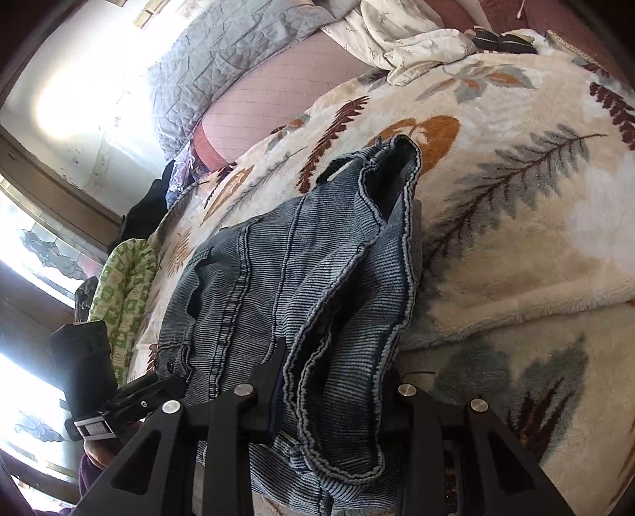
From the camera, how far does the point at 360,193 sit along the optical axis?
11.4 centimetres

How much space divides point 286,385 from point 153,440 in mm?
54

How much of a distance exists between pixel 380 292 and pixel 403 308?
0.035 feet

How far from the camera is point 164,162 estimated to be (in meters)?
0.85

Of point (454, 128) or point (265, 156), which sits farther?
point (265, 156)

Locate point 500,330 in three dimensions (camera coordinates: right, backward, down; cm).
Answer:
(9.0, -9.6, 2.6)

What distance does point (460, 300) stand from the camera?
11.7cm

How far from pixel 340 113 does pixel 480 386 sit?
1.330ft

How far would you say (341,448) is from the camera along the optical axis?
72 millimetres

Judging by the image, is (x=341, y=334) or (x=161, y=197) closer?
(x=341, y=334)

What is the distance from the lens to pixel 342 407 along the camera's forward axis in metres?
0.08

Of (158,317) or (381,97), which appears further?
(158,317)

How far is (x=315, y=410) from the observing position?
0.267ft

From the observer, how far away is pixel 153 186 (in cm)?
76.9

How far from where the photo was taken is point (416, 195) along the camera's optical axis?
171 mm

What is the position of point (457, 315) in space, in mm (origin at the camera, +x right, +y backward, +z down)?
(72, -114, 19)

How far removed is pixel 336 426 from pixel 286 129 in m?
0.53
